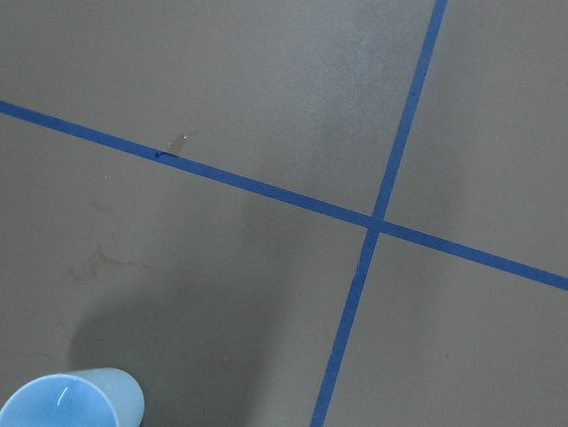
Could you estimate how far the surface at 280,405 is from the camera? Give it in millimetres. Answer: Around 358 millimetres.
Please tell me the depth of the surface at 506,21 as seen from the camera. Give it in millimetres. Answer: I'd estimate 408 millimetres.
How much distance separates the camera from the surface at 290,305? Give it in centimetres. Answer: I'd say 37.0 centimetres.
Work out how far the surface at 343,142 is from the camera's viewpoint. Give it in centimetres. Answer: Maybe 39.1 centimetres.
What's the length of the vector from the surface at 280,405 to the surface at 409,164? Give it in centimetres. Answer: approx 22.3 centimetres
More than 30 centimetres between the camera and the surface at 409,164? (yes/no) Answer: yes
